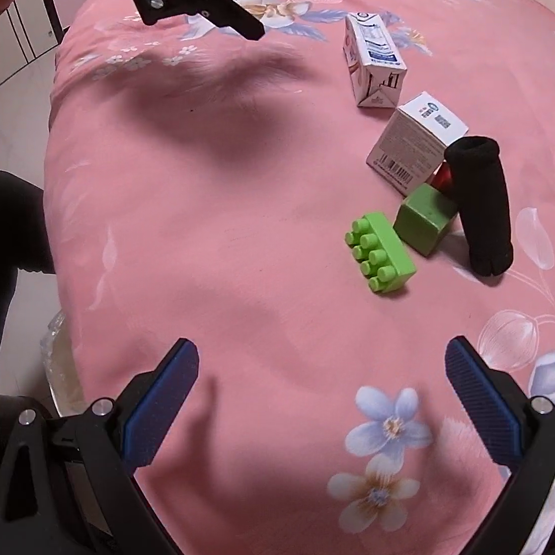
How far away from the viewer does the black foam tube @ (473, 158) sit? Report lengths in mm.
Maybe 140 millimetres.
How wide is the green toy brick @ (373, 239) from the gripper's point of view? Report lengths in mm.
Maybe 27 millimetres.
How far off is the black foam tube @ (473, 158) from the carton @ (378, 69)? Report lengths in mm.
Just about 126 millimetres.
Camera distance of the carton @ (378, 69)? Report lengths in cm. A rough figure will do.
About 21 centimetres from the camera.
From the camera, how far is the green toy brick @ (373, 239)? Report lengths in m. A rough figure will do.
It's about 0.17 metres away.
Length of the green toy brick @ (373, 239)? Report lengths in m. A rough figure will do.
close to 0.04 metres
